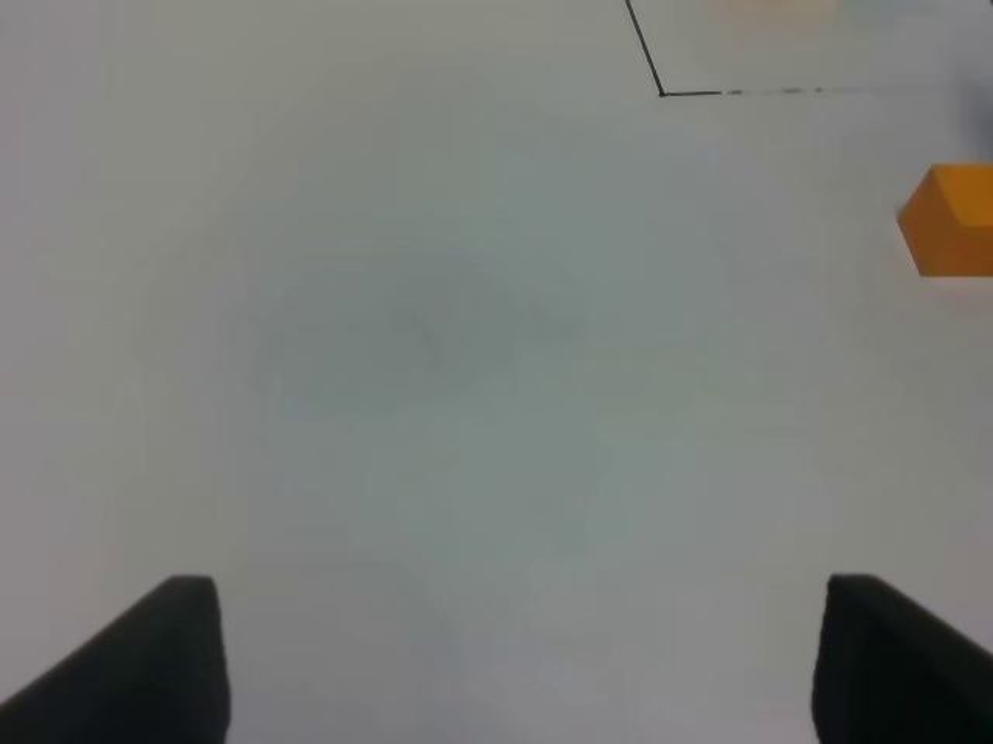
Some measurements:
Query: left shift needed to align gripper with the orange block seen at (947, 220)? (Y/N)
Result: N.
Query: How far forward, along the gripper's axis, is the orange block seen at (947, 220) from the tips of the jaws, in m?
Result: 0.325 m ahead.
